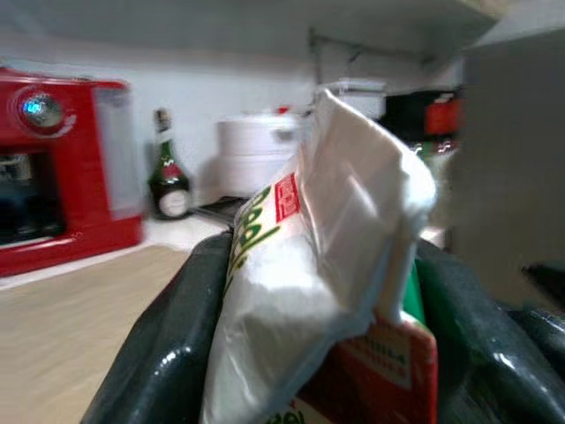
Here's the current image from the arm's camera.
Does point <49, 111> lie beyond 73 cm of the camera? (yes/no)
no
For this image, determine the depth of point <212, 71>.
88.2 cm
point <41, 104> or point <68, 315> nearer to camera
point <68, 315>
